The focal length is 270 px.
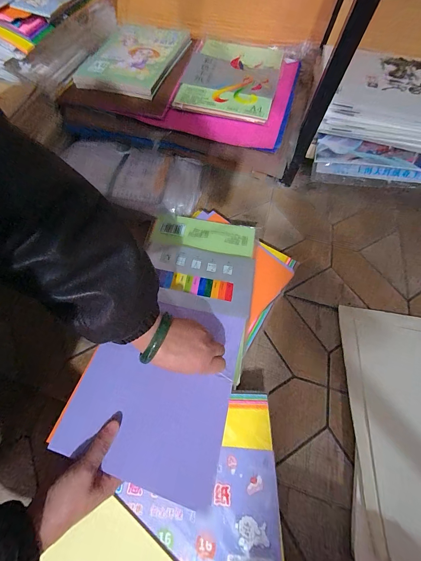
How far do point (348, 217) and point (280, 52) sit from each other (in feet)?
1.514

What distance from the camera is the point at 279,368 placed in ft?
1.664

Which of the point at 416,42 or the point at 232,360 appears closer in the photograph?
the point at 232,360

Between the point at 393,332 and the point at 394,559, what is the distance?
1.000ft

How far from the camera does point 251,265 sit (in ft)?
1.693

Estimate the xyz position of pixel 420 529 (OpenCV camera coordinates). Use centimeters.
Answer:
(26.5, 31.2, 42.8)

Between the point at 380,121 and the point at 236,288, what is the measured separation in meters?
0.445

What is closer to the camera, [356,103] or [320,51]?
[356,103]

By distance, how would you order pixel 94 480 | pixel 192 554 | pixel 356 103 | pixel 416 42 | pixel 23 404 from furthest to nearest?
pixel 416 42
pixel 356 103
pixel 23 404
pixel 192 554
pixel 94 480

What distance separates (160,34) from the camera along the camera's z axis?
0.618 m

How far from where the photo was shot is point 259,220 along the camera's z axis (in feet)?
2.083

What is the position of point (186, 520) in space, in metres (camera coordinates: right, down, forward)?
(-0.036, 0.303, 0.396)

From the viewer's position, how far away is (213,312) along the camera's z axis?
47.5cm

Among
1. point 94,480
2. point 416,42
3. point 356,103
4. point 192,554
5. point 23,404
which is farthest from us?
point 416,42

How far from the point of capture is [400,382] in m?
0.505

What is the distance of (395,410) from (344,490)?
14.3 centimetres

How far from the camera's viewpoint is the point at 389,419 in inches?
18.99

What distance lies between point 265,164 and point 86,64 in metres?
0.502

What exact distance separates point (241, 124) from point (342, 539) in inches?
27.44

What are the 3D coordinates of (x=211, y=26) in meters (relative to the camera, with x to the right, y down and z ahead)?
(0.001, -0.730, 0.660)

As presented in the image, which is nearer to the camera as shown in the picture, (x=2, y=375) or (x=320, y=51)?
(x=2, y=375)

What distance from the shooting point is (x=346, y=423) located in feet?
1.580

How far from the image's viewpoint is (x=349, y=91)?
535mm
